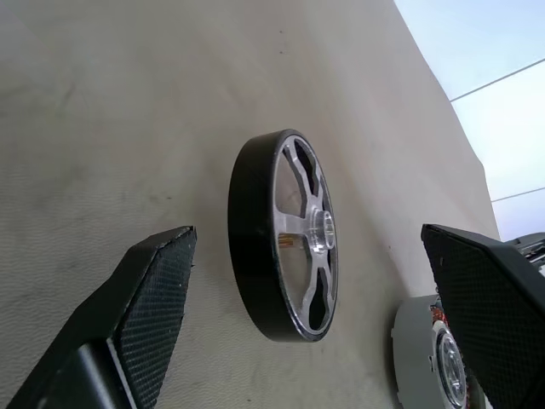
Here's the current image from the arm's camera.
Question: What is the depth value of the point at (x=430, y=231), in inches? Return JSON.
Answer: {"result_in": 3.9}

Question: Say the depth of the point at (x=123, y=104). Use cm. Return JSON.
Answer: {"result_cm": 11.7}

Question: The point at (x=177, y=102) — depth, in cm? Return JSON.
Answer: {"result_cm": 13.7}

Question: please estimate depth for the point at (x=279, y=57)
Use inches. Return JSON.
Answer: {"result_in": 8.4}

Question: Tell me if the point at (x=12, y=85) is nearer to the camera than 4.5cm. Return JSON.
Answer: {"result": false}

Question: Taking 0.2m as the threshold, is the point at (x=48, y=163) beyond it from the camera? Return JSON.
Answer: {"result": false}

